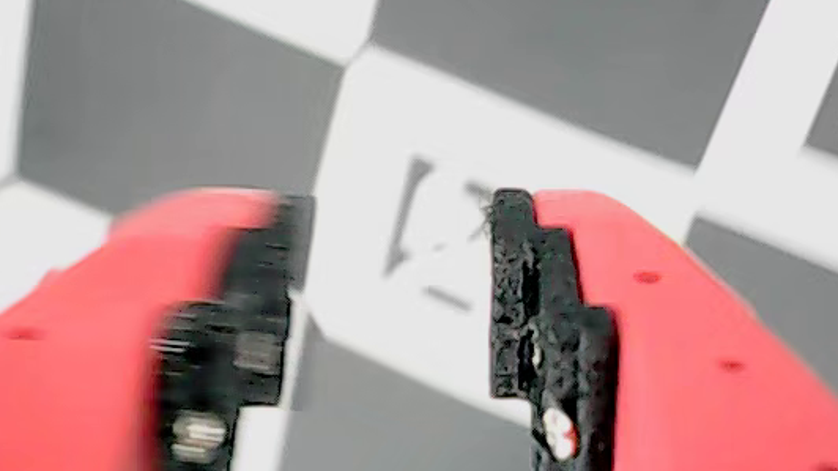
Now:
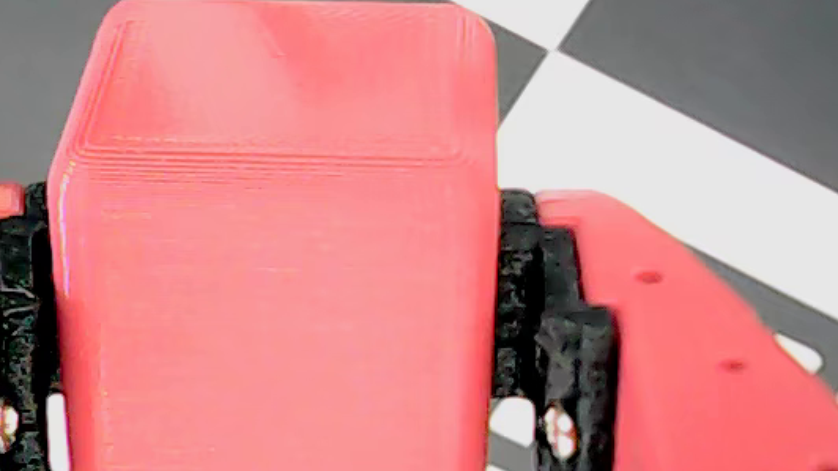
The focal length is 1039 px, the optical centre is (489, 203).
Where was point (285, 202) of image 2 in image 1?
out of view
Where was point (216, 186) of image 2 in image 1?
out of view
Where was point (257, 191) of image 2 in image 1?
out of view
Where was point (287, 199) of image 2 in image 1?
out of view
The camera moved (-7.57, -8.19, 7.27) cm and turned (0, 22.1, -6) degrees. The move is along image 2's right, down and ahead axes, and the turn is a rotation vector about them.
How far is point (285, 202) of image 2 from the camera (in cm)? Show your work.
In image 1: out of view, so can't triangulate
Depth ≈ 8.9 cm
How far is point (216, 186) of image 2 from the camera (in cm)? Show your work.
In image 1: out of view, so can't triangulate
Depth ≈ 8.8 cm
